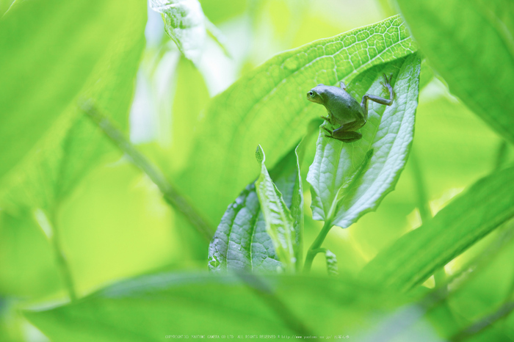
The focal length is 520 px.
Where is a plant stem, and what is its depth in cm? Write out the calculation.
Location: (150, 172)
Edges: (84, 104), (211, 238)
Apparent size = sqrt((211 - 84)^2 + (238 - 104)^2) = 185 px
Real size ≈ 6.6 cm
Depth = focal length * real size / apparent size = 520 * 6.6 / 185 = 18.6 cm
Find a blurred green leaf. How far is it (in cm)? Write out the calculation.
Location: (213, 309)
Edges: (28, 315), (395, 300)
Apparent size = sqrt((395 - 28)^2 + (315 - 300)^2) = 367 px
Real size ≈ 8.4 cm
Depth = focal length * real size / apparent size = 520 * 8.4 / 367 = 11.9 cm
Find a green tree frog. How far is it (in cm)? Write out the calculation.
Location: (346, 108)
Edges: (308, 100), (392, 103)
Apparent size = sqrt((392 - 308)^2 + (103 - 100)^2) = 84 px
Real size ≈ 2.7 cm
Depth = focal length * real size / apparent size = 520 * 2.7 / 84 = 16.7 cm
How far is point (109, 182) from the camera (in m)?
0.250
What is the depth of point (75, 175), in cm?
20.1
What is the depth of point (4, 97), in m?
0.144
